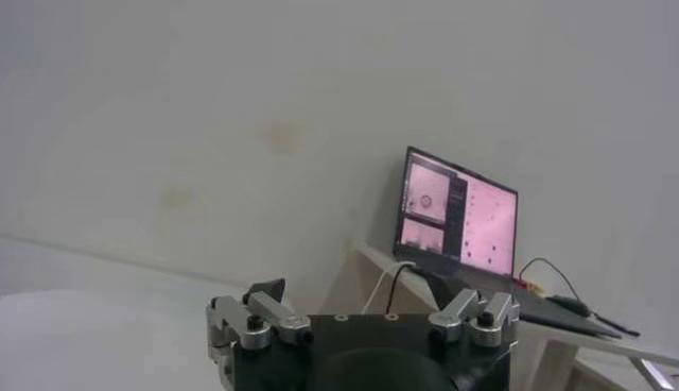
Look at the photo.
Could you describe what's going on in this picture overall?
A gripper with black and silvery parts pokes into the bottom of the view, facing a pale wall with a few faint yellowish stains. To the right, an open computer with a pinkish glowing screen sits on a light-coloured surface, with some cables around it. A smooth white surface fills the lower left.

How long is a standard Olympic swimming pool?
50 metres

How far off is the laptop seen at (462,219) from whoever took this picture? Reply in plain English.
83.1 centimeters from the camera.

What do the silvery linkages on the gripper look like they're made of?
They look like they're made of metal.

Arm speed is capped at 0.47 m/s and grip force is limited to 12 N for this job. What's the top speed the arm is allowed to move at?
0.47 m/s

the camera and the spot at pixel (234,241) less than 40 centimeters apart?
no

